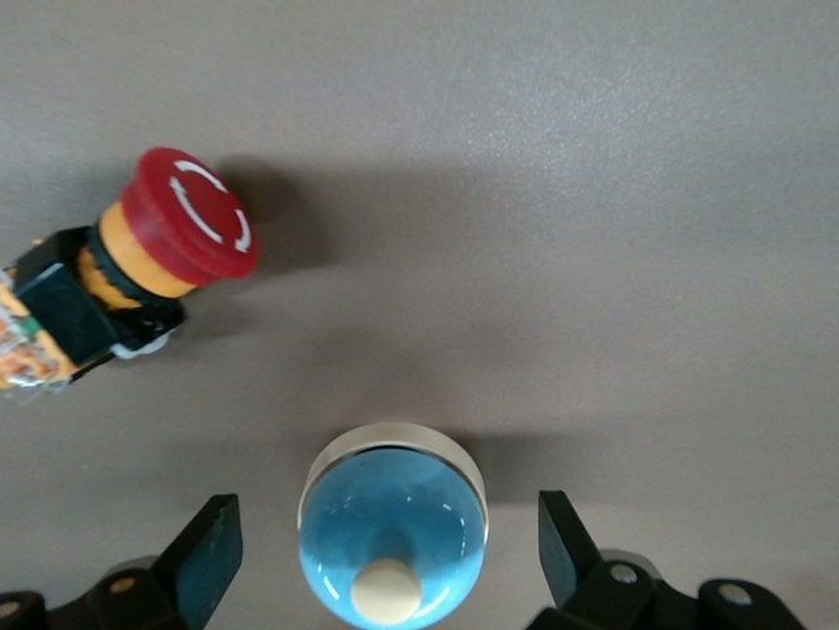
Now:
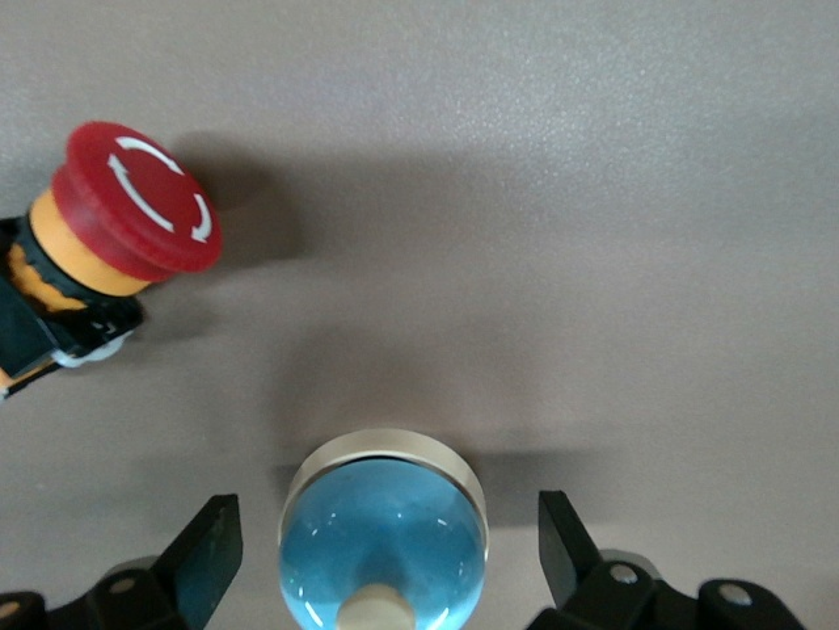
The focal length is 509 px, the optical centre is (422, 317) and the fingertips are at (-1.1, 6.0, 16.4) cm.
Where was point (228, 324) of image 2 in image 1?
[259, 325]
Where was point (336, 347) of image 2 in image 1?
[354, 347]
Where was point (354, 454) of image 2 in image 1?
[368, 444]
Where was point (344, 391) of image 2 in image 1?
[360, 387]
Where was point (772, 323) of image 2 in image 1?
[747, 335]
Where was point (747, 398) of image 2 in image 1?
[724, 402]
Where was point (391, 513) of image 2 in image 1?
[401, 497]
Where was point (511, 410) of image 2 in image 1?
[511, 408]
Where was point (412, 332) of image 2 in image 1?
[423, 336]
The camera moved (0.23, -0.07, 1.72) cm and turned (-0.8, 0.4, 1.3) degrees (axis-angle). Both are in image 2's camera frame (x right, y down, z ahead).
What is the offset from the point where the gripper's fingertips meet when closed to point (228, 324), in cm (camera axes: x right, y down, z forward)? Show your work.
Match in image 1: (259, 325)
Lens distortion: small
Without the rotation = (259, 325) rotated by (0.8, -0.4, -1.3) degrees = (255, 322)
Parallax in x = 255 - 228 = 27 px
Pixels from centre = 255 - 422 = -167 px
Depth = (focal length * move right - pixels from centre * move ahead) / parallax = (509 * 0.23 - (-167) * 1.72) / 27 = (117.07 - (-287.24)) / 27 = 404.31 / 27 = 15.0 cm
Right of the camera = (x - centre x) * depth / focal length = (228 - 422) * 15.0 / 509 = -5.7 cm
Down from the camera = (y - centre y) * depth / focal length = (324 - 317) * 15.0 / 509 = 0.2 cm
Offset = (right, down, depth) - fingertips = (-5.7, 0.2, 15.0) - (-1.1, 6.0, 16.4) = (-4.6, -5.8, -1.4) cm
Between the fingers? no
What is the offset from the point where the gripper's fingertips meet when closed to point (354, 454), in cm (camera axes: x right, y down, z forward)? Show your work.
Match in image 1: (368, 444)
Lens distortion: small
Without the rotation = (368, 444) rotated by (0.8, -0.4, -1.3) degrees = (367, 438)
Parallax in y = 438 - 454 = -16 px
Pixels from centre = 438 - 317 = 121 px
Depth = (focal length * move down - pixels from centre * move ahead) / parallax = (509 * (-0.07) - 121 * 1.72) / (-16) = (-35.63 - 208.12) / (-16) = -243.75 / (-16) = 15.2 cm
Right of the camera = (x - centre x) * depth / focal length = (354 - 422) * 15.2 / 509 = -2.0 cm
Down from the camera = (y - centre y) * depth / focal length = (454 - 317) * 15.2 / 509 = 4.1 cm
Offset = (right, down, depth) - fingertips = (-2.0, 4.1, 15.2) - (-1.1, 6.0, 16.4) = (-0.9, -1.9, -1.2) cm
Between the fingers? no
